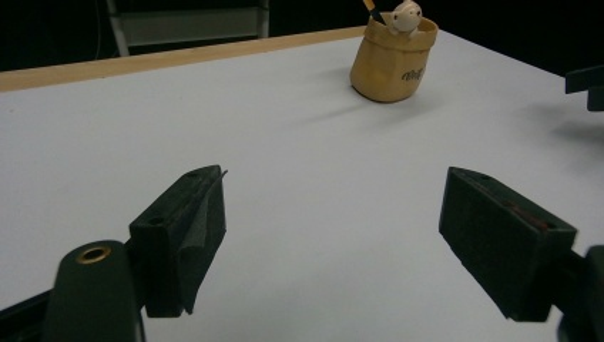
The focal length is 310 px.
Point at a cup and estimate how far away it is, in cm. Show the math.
Location: (392, 60)
Endpoints: (360, 46), (425, 68)
Size in the image = sqrt((425 - 360)^2 + (68 - 46)^2) = 69 px
True size: about 7.5 cm
Depth = focal length * true size / size in the image = 310 * 7.5 / 69 = 33.7 cm
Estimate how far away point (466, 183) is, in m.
0.088
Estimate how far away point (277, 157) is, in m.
0.259
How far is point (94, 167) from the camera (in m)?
0.227
